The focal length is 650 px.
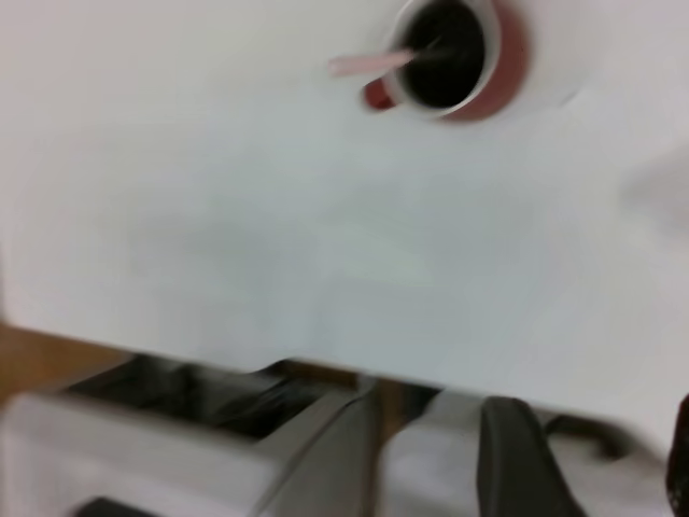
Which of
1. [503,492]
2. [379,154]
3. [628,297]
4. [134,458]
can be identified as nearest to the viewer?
[503,492]

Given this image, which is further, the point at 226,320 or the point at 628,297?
the point at 226,320

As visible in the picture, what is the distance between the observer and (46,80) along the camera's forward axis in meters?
0.74

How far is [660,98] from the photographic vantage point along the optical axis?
1.523ft

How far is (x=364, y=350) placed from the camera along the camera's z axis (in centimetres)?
61.2

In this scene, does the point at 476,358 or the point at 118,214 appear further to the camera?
the point at 118,214

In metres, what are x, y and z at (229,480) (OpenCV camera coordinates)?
(-0.123, 0.245, 0.745)

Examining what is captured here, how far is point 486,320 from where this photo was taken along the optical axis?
553 millimetres

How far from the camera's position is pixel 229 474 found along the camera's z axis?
2.469 feet

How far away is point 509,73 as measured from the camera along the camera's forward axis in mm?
479

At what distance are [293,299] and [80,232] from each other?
0.937 ft

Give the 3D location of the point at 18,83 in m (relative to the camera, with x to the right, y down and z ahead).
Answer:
(-0.367, -0.208, 0.760)

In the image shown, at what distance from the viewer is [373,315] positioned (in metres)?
0.60

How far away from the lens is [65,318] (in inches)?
31.12

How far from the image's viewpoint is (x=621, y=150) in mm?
482

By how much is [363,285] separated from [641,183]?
24.4 cm

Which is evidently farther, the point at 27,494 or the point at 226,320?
the point at 27,494

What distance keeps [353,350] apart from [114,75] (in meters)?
0.38

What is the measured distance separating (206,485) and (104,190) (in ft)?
1.14

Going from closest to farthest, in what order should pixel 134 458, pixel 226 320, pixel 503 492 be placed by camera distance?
pixel 503 492 < pixel 226 320 < pixel 134 458

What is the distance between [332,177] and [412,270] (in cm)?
11.3

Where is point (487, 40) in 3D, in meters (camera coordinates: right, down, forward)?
(0.100, -0.151, 0.443)

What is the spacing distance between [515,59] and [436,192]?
0.409 ft
